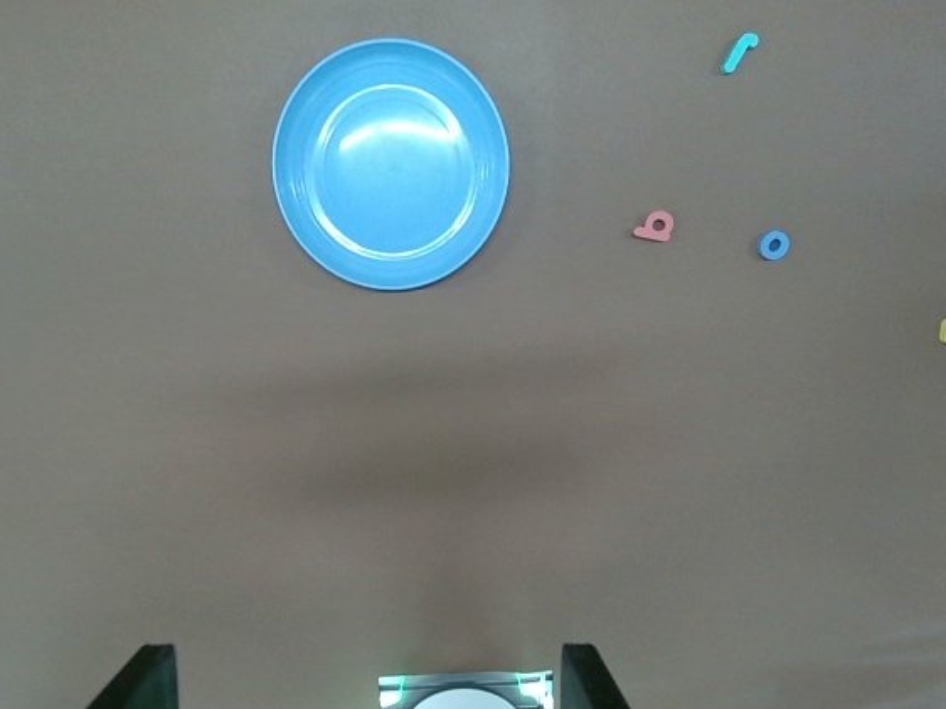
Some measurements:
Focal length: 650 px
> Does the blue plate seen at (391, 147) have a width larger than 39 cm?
no
